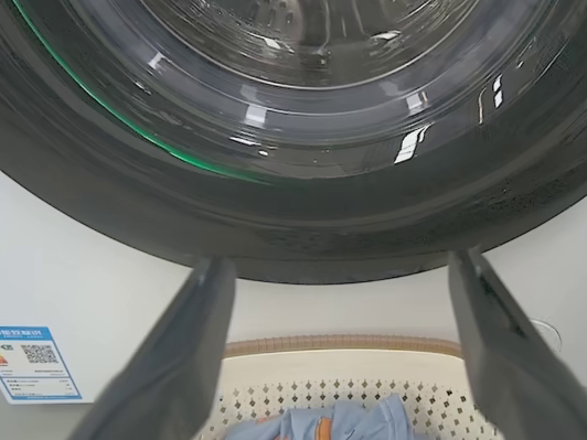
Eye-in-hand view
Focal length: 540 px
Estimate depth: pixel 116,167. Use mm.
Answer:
341 millimeters
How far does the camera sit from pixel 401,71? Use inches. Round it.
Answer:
14 inches
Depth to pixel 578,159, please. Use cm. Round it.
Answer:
31 centimeters
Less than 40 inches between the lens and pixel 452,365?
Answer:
Yes
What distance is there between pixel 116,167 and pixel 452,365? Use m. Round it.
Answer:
0.30 meters
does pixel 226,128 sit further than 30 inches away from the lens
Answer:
No
